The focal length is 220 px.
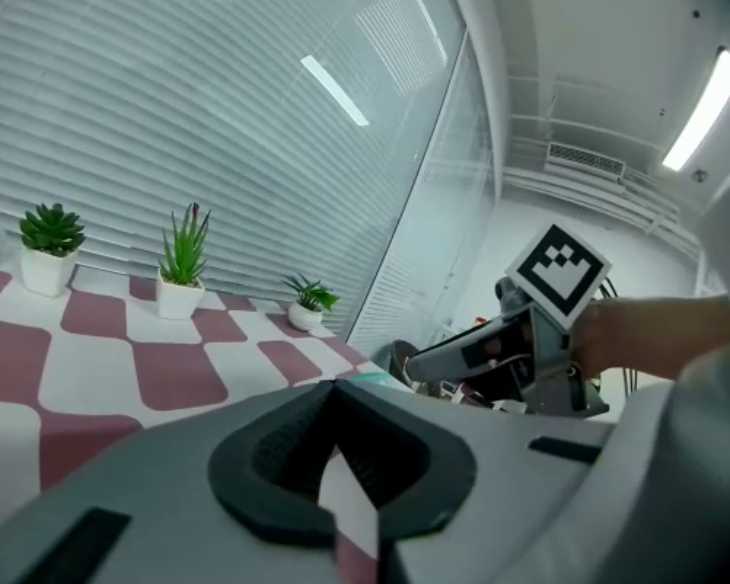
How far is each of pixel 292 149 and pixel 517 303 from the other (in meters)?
0.44

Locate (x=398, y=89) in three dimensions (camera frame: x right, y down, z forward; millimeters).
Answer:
(123, -597, 504)

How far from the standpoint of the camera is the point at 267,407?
7.7 cm

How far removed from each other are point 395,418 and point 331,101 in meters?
0.56

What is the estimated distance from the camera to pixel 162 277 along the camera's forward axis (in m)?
0.19

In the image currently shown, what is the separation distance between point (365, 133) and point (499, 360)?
572mm

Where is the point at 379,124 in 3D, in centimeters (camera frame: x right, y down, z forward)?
(5.4, -46.0, 51.1)

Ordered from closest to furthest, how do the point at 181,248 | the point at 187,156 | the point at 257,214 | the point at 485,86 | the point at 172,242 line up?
the point at 181,248 < the point at 187,156 < the point at 172,242 < the point at 257,214 < the point at 485,86

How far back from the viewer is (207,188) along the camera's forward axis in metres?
0.28

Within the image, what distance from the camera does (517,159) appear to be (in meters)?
2.31

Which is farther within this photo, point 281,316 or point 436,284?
point 436,284

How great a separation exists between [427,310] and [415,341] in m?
0.25

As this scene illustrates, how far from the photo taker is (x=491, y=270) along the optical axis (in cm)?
255.3

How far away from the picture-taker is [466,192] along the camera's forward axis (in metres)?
1.35

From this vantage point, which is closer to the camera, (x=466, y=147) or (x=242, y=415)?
(x=242, y=415)

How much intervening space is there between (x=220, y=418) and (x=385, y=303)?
87.8 centimetres

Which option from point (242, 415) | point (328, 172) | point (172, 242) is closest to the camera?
point (242, 415)

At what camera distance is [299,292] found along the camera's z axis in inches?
14.52

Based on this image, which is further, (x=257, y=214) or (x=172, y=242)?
(x=257, y=214)

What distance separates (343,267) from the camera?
0.64m

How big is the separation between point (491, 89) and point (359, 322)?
1910 mm

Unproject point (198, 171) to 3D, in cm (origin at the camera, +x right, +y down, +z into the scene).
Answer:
(-26.1, -19.1, 25.7)

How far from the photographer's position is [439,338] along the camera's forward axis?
2156 mm
